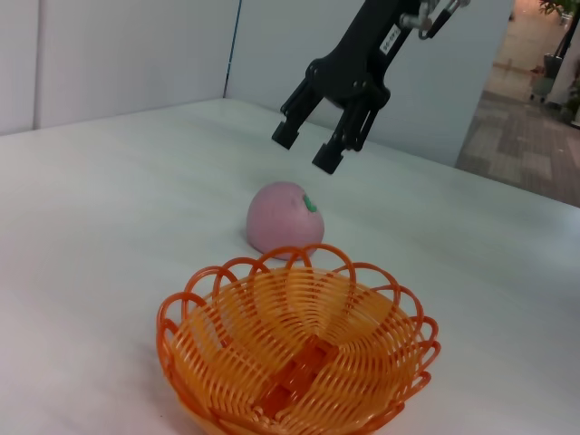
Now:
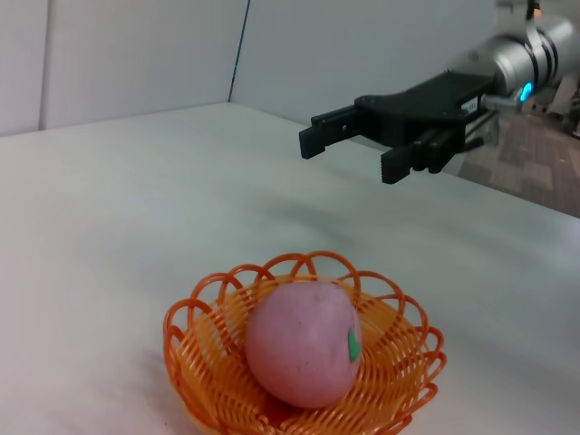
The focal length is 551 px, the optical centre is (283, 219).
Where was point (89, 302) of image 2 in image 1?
[85, 298]
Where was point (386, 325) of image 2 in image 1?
[381, 316]
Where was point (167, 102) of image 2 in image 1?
[162, 99]
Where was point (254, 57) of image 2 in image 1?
[248, 52]
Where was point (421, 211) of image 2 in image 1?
[418, 203]
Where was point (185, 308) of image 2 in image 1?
[179, 301]
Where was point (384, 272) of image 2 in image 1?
[380, 263]
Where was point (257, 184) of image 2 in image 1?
[253, 179]
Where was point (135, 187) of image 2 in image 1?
[130, 183]
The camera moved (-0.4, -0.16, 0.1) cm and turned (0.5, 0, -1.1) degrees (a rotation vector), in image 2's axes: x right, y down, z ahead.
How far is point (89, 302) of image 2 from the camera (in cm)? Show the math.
In image 1: (85, 298)
Lens distortion: small
Without the rotation = (85, 298) rotated by (-0.5, 0, 1.1) degrees = (83, 299)
Disparity in x = 83 - 89 = -6 px, too small to triangulate
Depth by eye ≈ 32.0 cm
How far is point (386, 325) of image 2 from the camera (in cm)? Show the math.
In image 1: (381, 316)
Lens distortion: small
Without the rotation = (381, 316) rotated by (-0.5, 0, 1.1) degrees = (379, 323)
Disparity in x = 379 - 386 = -7 px, too small to triangulate
Depth by eye ≈ 33.2 cm
